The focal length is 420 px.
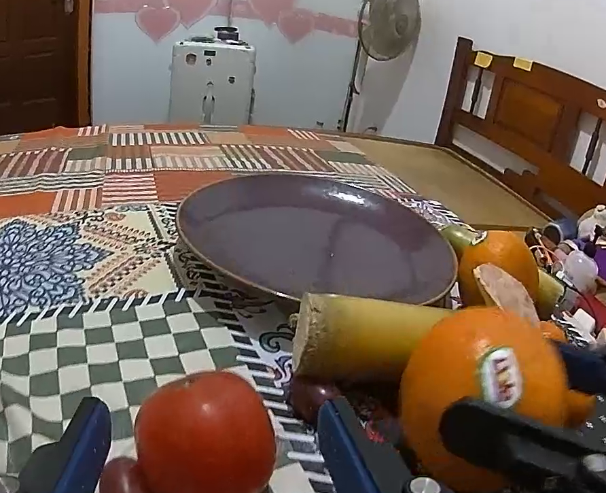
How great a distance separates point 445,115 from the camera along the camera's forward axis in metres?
1.759

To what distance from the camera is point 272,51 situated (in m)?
2.087

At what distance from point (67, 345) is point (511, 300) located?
0.732 ft

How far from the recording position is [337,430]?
0.319 ft

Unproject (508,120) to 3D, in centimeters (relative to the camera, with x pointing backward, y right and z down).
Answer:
(-144.9, 82.2, -50.2)

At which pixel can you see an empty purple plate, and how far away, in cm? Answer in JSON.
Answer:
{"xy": [314, 248], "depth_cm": 29.1}

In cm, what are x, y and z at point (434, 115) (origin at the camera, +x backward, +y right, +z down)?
(-187.1, 64.6, -62.9)

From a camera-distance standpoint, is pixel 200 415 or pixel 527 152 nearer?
pixel 200 415

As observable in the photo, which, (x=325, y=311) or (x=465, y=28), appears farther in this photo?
(x=465, y=28)

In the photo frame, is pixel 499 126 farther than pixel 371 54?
No

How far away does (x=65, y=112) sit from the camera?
225.0cm

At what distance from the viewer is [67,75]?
2150 millimetres

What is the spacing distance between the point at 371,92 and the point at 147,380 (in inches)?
92.17

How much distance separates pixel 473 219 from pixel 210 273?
0.939 metres

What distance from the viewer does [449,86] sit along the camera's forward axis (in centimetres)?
170.6

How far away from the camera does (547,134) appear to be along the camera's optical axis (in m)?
1.289

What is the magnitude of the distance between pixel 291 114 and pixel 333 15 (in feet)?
2.123

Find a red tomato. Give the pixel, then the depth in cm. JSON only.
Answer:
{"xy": [206, 442], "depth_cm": 10.8}

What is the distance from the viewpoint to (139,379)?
0.558 ft
